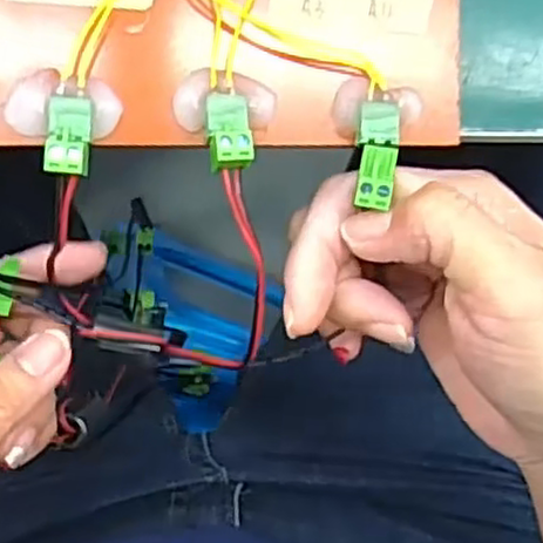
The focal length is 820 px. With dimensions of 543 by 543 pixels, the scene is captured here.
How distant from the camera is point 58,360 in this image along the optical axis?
0.283 meters

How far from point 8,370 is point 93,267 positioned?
4.7cm

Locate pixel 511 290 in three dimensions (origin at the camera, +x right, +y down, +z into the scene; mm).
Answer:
(67, 5, 227)

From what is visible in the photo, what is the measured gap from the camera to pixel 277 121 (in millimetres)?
252

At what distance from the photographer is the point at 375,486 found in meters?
0.415

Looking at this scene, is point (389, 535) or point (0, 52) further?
point (389, 535)

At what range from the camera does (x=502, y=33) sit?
26.8 cm

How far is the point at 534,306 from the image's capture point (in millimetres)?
228

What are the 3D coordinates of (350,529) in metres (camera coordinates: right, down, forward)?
(0.037, 0.121, 0.385)

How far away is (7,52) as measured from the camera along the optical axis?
0.241m

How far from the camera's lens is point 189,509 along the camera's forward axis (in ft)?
1.214

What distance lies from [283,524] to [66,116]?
0.730 ft

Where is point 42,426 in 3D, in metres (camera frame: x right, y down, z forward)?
(-0.086, 0.059, 0.311)

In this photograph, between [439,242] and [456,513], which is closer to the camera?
[439,242]

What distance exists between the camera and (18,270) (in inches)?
11.19

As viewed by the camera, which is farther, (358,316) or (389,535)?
(389,535)

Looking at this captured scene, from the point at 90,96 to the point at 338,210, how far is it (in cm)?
8.1

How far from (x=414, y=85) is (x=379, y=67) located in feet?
0.040

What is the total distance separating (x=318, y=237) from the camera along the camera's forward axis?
249 mm

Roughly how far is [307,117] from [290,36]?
0.082ft

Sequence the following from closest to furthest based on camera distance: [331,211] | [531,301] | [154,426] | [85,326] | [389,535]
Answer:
[531,301] < [331,211] < [85,326] < [389,535] < [154,426]

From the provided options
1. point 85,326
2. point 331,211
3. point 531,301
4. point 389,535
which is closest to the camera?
point 531,301

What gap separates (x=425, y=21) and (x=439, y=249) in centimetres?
7.5
